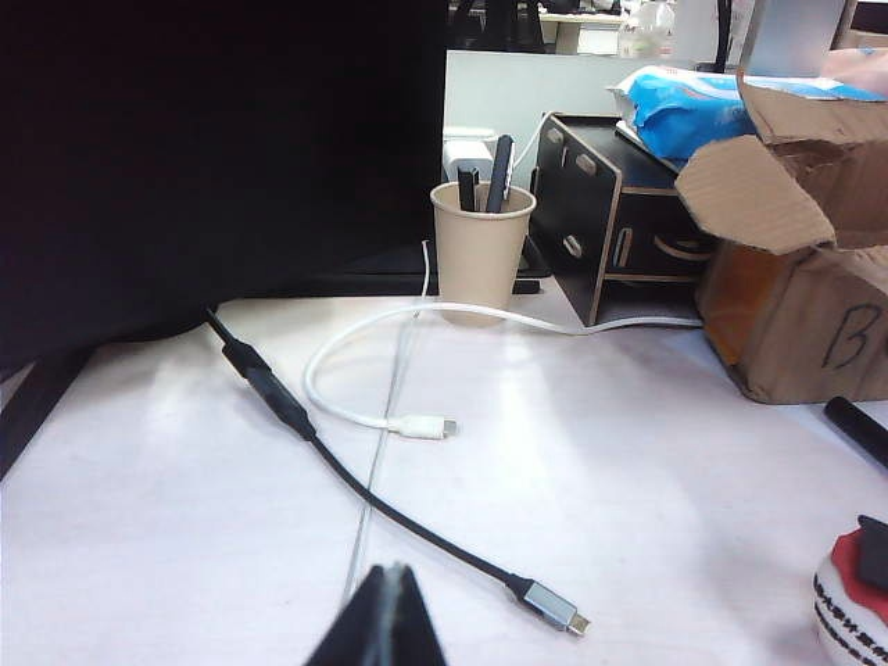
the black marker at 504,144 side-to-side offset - right 0.041 m
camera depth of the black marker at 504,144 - 0.464 m
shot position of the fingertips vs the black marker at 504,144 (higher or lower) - lower
